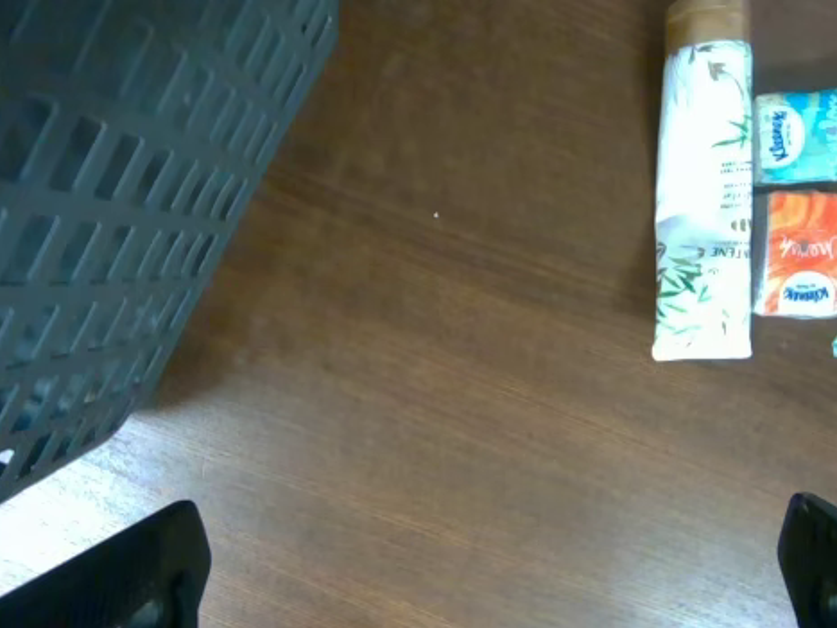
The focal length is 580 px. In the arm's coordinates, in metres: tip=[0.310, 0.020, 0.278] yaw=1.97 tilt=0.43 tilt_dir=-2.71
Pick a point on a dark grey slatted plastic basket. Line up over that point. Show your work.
Dark grey slatted plastic basket: pixel (112, 106)
Going straight down, the gripper lands at: (504, 363)
Gap right in the picture ≈ -0.135 m
Gap up in the picture ≈ 0.104 m
Picture right, in the arm's axes = (cos(yaw), sin(yaw)) = (cos(1.97), sin(1.97)) = (-0.389, 0.921)
Picture up, in the arm's axes = (-sin(yaw), cos(yaw)) = (-0.921, -0.389)
Move = gap right × picture right + gap up × picture up = -0.135 × (-0.389, 0.921) + 0.104 × (-0.921, -0.389) = (-0.043, -0.165) m
New position = tip + move = (0.310, 0.020) + (-0.043, -0.165) = (0.267, -0.145) m
Distance to move = √((-0.043)² + (-0.165)²) = 0.171 m
Lined up already (within 0.02 m)? 0.171 ≥ 0.02, so no
